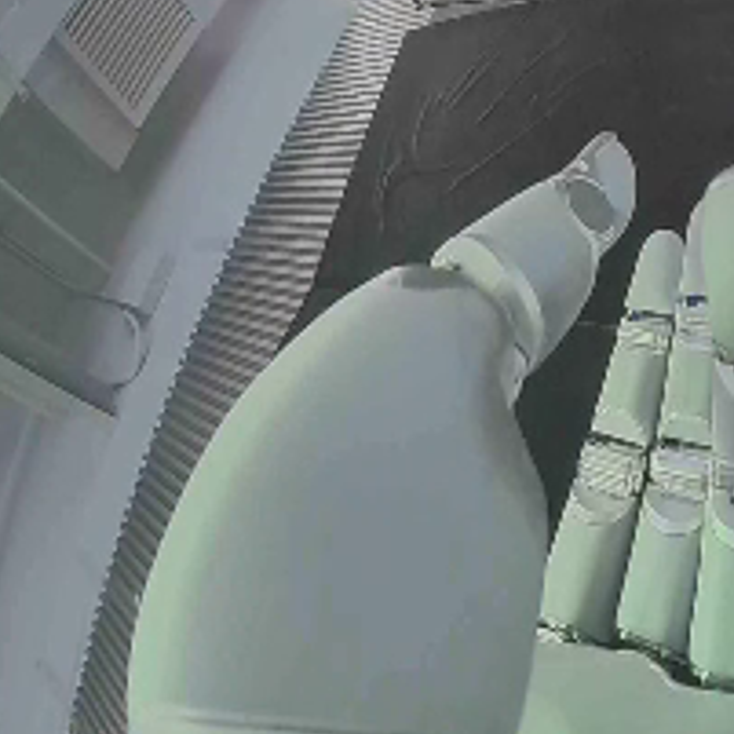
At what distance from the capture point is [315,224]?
1.27m

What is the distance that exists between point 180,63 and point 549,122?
1464 millimetres

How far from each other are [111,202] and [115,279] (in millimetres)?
221

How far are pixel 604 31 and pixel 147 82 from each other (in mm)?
1561

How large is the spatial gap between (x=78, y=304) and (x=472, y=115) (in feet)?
4.95

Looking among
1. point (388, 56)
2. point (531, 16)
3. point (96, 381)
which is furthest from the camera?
point (96, 381)

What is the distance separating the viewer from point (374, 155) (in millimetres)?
1160

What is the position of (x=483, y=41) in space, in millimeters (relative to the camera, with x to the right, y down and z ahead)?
(259, -650, 1101)

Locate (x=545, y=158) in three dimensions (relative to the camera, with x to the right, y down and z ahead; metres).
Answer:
(0.334, -0.328, 0.875)

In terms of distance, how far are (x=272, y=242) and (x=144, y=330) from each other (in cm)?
62.6

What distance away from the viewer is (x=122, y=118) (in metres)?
1.68

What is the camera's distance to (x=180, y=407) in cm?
141.6

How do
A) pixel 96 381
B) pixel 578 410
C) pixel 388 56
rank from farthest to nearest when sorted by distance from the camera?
pixel 96 381
pixel 388 56
pixel 578 410

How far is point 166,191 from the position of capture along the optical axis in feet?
5.88

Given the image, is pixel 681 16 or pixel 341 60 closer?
pixel 681 16

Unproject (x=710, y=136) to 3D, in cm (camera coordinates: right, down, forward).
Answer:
(59.8, -34.3, 69.7)

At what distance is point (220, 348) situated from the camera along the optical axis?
1366 millimetres

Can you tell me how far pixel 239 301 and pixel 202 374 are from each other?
0.630 feet

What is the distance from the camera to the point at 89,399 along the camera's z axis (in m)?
1.62

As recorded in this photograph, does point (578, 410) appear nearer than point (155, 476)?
Yes

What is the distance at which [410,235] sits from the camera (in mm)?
1000

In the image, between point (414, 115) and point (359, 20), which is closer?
point (414, 115)

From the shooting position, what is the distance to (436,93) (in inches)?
44.05
